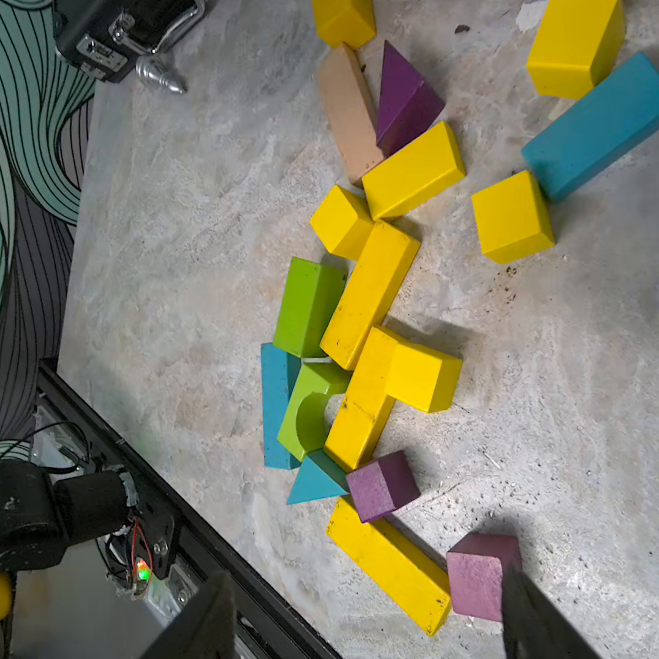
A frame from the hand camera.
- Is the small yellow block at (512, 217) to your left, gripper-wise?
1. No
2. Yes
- 1
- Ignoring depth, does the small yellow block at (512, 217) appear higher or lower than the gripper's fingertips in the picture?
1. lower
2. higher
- 2
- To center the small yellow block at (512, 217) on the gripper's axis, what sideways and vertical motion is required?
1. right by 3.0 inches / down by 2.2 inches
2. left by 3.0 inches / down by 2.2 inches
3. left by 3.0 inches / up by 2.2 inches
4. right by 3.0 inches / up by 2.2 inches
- 4
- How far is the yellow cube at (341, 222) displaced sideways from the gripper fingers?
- left by 0.5 inches
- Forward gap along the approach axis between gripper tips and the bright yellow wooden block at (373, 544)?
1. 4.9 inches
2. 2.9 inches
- 1
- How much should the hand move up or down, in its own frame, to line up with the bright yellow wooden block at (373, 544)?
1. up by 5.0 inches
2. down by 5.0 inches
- 2
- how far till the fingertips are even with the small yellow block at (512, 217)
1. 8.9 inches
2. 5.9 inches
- 2
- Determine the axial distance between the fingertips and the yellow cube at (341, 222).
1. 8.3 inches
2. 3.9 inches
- 1
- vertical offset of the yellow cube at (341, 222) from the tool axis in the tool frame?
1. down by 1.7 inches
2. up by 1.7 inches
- 2
